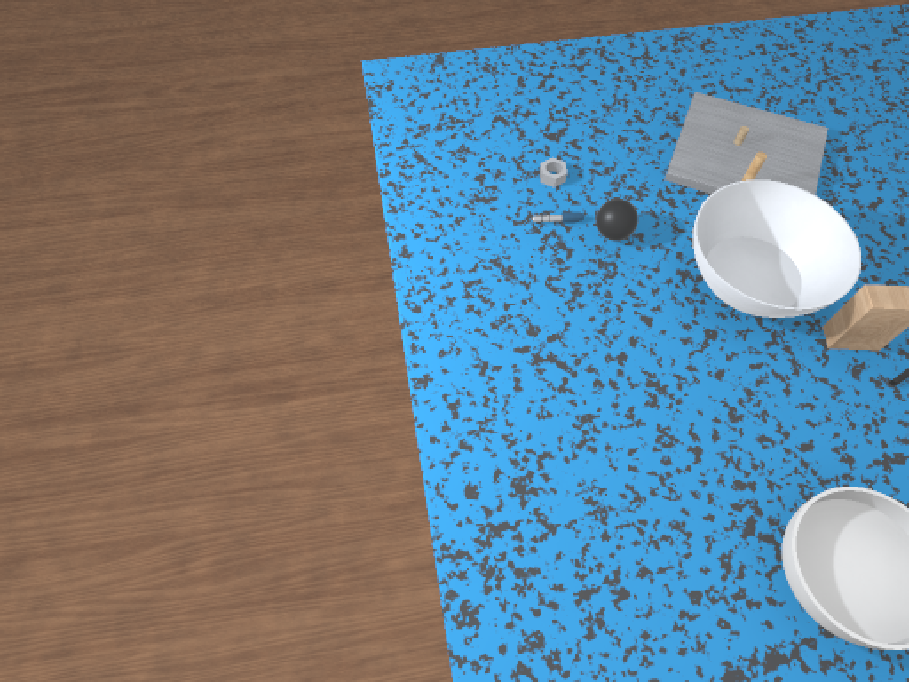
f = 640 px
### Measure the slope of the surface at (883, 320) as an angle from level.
90 deg

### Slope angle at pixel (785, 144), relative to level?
0 deg

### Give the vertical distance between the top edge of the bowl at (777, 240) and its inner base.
5.0 centimetres

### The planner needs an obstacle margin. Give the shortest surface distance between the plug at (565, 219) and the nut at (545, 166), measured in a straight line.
3.9 centimetres

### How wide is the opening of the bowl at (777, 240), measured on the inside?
13.8 centimetres

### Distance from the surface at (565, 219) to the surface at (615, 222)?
5.3 centimetres

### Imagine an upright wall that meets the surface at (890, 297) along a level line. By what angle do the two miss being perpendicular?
0 deg

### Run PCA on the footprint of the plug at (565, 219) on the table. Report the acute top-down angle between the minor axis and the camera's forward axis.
4 deg

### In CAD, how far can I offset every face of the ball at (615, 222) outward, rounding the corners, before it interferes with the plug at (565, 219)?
1.4 centimetres

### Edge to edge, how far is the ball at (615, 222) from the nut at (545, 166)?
5.9 centimetres

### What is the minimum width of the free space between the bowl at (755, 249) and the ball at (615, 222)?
5.2 centimetres

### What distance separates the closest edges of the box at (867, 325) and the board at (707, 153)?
12.2 centimetres

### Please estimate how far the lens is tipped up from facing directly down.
29 deg

